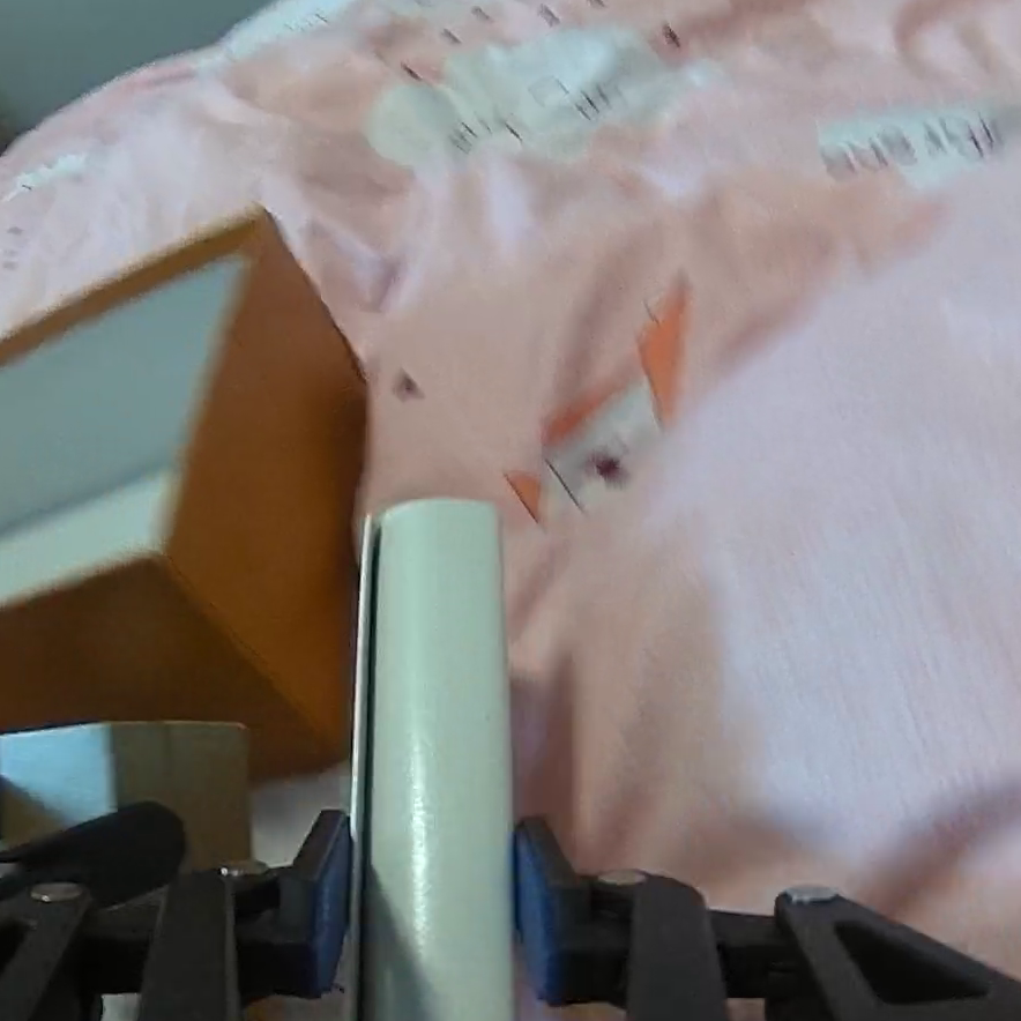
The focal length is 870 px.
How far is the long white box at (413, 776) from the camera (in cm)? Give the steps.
Physical span ≈ 2.5 cm
Edges: (352, 778), (512, 775)
Apparent span = √((512 − 352)² + (778 − 775)²) = 160 px
Depth = focal length × physical span ÷ apparent span = 870 × 2.5 ÷ 160 = 13.6 cm
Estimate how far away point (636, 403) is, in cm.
32.0
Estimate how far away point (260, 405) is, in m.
0.29
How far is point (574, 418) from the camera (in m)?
0.33
